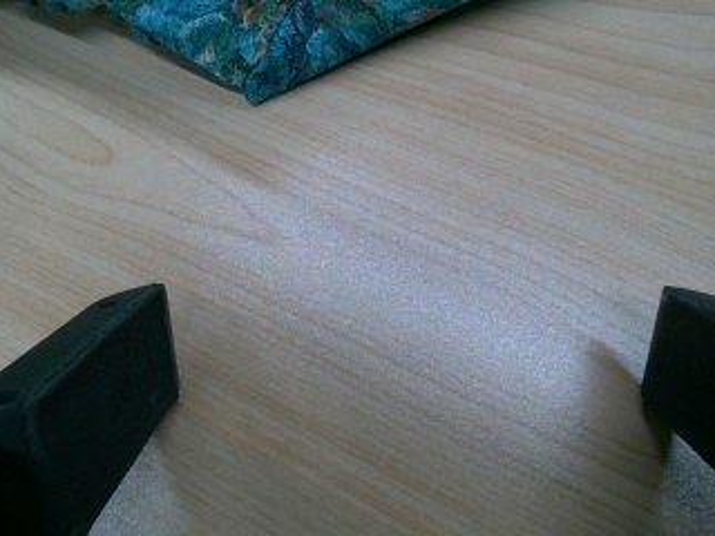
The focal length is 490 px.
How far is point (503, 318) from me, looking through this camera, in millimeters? I'd estimate 102 millimeters.
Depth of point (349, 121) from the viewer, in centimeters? I'd estimate 12.7 centimeters.
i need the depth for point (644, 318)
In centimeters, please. Roughly 10.2 centimeters from the viewpoint.
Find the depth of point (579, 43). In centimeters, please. 13.9 centimeters, roughly.
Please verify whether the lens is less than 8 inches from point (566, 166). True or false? True.
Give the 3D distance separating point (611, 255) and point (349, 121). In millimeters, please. 72 millimeters or so.
